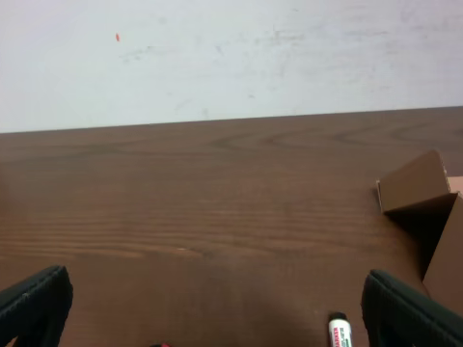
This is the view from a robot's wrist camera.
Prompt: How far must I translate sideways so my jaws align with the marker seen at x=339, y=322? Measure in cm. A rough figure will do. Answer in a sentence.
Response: It comes to 10 centimeters right.

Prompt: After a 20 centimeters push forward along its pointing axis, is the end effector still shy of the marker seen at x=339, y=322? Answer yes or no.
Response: no

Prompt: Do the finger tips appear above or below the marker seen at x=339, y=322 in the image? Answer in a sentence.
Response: In the image, the finger tips are above the marker seen at x=339, y=322.

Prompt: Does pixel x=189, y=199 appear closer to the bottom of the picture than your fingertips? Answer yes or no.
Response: No.

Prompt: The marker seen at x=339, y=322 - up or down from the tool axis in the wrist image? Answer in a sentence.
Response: That's a move down.

